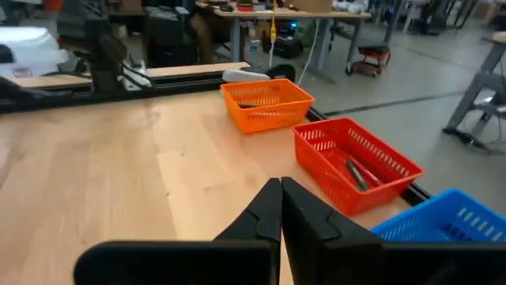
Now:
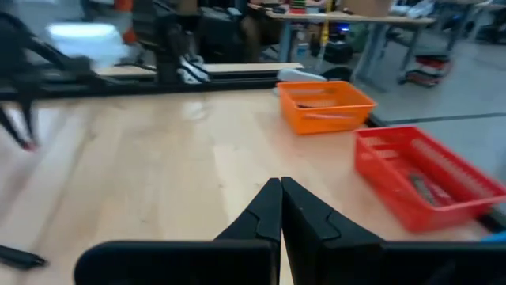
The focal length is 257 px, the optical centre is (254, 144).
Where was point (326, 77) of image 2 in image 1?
[269, 76]
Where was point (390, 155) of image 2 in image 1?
[328, 146]
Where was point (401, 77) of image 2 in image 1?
[348, 69]
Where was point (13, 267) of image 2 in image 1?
out of view
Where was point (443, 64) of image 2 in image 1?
[383, 55]
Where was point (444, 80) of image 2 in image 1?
[385, 69]
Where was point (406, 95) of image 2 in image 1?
[354, 85]
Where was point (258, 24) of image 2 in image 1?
[208, 23]
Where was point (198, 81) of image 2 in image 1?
[139, 88]
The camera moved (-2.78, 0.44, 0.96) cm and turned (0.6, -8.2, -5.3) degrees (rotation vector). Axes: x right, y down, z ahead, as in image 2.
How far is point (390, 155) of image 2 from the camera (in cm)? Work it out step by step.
Match in image 1: (328, 146)
Lens distortion: small
Without the rotation = (328, 146) rotated by (-0.6, 8.2, 5.3) degrees = (369, 158)
Parallax in x = 369 - 390 = -21 px
Pixels from centre = 369 - 254 = 115 px
Depth = (focal length × move right - pixels from centre × move ahead) / parallax = (257 × (-2.78) - 115 × 0.96) / (-21) = (-714.46 - 110.4) / (-21) = -824.86 / (-21) = 39.3 cm
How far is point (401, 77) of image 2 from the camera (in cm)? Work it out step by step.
Match in image 1: (348, 69)
Lens distortion: small
Without the rotation = (348, 69) rotated by (-0.6, 8.2, 5.3) degrees = (399, 78)
Parallax in x = 399 - 401 = -2 px, too small to triangulate
Depth by eye ≈ 313.1 cm
